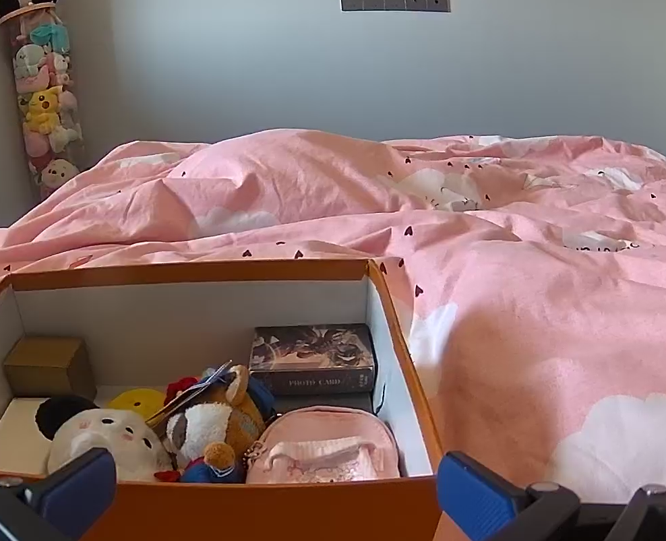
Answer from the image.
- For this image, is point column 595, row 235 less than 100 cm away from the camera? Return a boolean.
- true
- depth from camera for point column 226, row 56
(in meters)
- 1.94 m
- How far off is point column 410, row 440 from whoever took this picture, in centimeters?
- 25 cm
